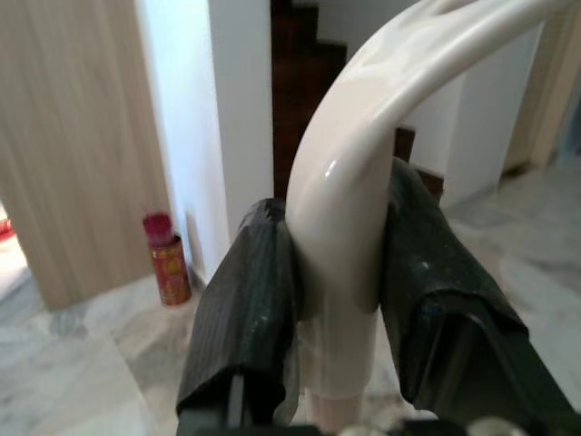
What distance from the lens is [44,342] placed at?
3.441 ft

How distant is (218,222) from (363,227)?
2.817 ft

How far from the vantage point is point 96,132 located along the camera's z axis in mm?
984

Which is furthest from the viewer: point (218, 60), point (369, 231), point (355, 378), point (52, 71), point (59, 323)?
point (59, 323)

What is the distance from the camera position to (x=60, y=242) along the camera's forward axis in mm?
1067

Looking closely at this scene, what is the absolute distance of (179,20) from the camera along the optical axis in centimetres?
75.9

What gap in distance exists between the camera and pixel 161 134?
1.05 m

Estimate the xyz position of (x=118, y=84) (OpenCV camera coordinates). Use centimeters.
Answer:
(-44.7, -33.4, 96.3)

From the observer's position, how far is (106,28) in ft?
2.94

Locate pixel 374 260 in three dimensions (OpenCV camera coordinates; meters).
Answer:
(0.016, 0.009, 0.071)

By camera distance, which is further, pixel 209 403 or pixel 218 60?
pixel 218 60

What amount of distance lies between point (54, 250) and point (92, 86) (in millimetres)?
482

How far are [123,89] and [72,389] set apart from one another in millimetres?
769

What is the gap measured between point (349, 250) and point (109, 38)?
1.05 m

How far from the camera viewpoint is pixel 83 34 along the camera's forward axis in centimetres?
88.0

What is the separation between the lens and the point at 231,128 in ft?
2.55

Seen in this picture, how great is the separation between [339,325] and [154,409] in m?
0.95

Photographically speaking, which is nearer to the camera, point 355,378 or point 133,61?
point 355,378

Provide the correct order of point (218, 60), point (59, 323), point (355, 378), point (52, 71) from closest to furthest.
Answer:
point (355, 378) → point (218, 60) → point (52, 71) → point (59, 323)

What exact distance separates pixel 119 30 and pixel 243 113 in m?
0.43

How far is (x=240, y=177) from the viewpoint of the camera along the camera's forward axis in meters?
0.83

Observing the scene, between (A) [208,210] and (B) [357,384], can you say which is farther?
(A) [208,210]

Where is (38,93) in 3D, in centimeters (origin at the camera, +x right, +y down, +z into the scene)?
(-59.7, -28.5, 88.0)
